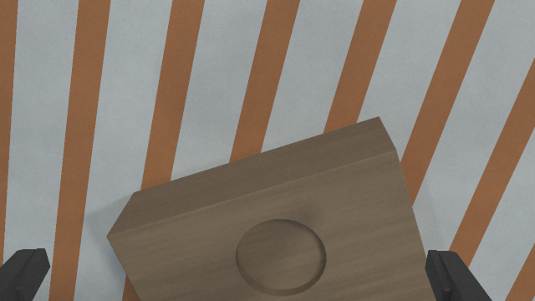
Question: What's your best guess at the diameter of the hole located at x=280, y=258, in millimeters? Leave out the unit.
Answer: 39

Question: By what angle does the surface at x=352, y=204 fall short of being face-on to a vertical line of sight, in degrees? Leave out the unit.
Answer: 0

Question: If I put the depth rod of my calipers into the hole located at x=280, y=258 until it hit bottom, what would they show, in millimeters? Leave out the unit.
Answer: 5

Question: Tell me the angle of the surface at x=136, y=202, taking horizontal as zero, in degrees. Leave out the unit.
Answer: 90

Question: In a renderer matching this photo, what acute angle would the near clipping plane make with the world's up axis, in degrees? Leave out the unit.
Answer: 68

